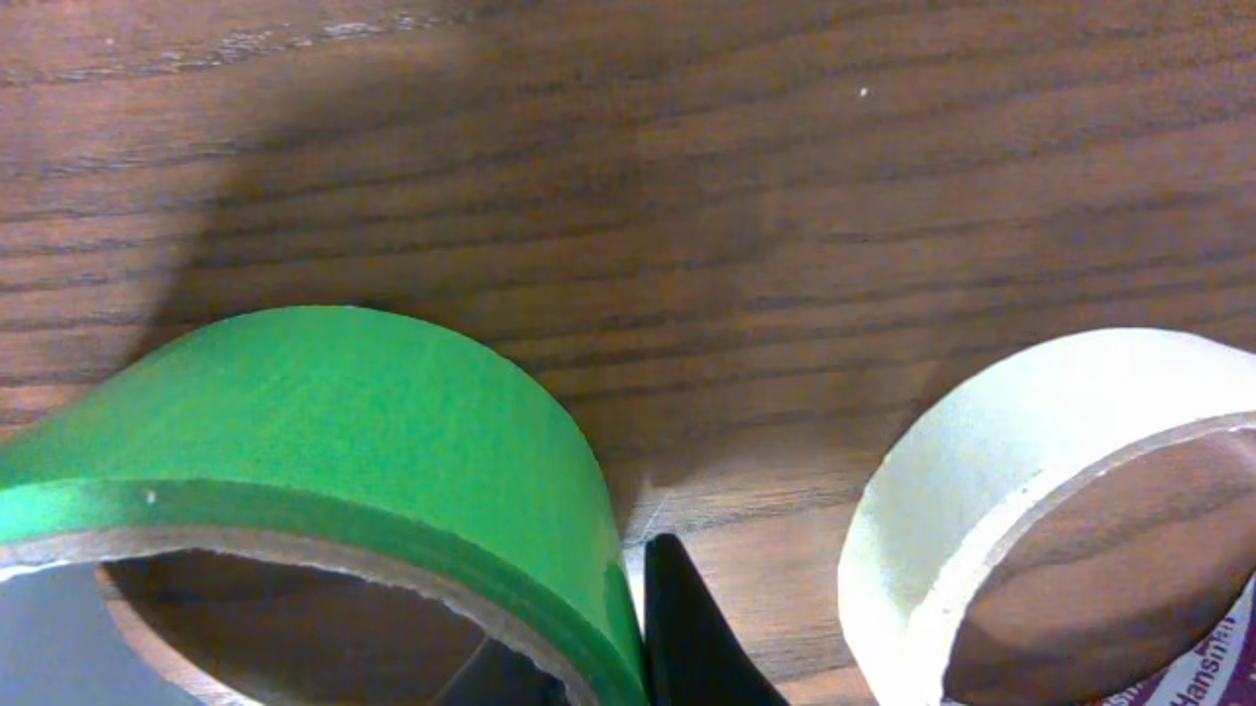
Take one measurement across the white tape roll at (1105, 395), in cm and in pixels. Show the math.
Physical size ≈ 7.7 cm
Edge pixels: (847, 634), (1187, 334)
Size in the image = √((1187 − 847)² + (634 − 334)²) = 453 px
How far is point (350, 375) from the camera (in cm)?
7.5
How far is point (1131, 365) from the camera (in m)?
0.097
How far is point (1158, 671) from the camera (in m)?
0.132
